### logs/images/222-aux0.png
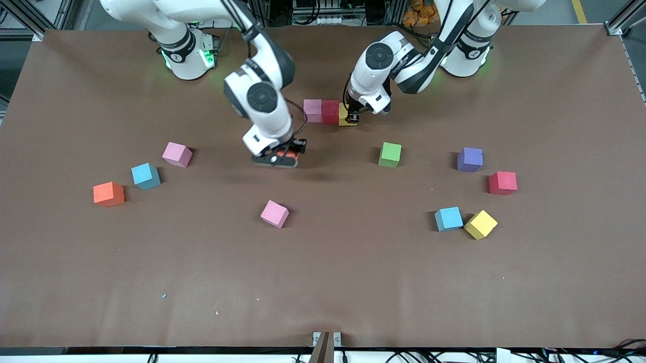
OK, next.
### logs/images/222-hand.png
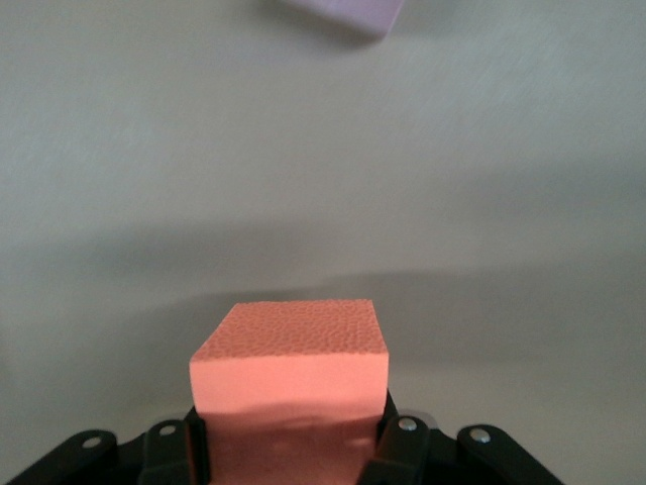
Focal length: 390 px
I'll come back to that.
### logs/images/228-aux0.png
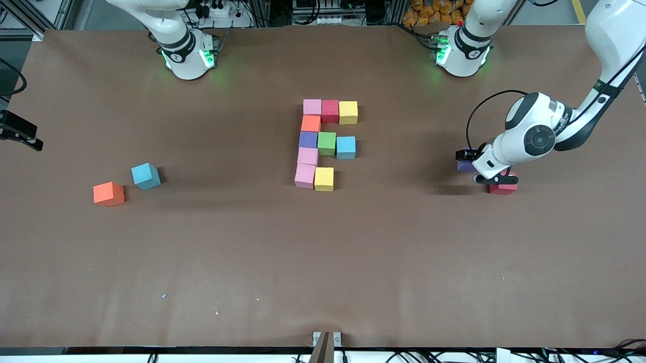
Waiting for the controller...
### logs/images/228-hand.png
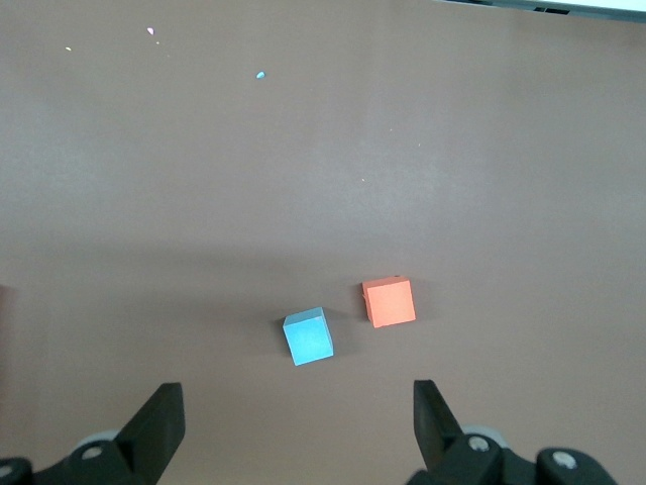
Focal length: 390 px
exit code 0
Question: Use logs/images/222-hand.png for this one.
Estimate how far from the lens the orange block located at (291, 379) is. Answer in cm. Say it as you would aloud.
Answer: twelve centimetres

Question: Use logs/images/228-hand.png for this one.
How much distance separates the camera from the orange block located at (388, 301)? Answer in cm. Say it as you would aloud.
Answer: fifty-six centimetres

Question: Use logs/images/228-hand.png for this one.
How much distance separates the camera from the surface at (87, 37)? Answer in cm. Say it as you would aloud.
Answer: fifty-eight centimetres

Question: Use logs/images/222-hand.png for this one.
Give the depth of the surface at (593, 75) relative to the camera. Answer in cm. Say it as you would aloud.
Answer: twenty-two centimetres

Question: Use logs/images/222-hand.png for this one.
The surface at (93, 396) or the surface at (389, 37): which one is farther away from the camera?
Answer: the surface at (93, 396)

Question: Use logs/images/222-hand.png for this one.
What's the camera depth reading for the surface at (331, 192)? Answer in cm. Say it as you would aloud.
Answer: twenty-three centimetres

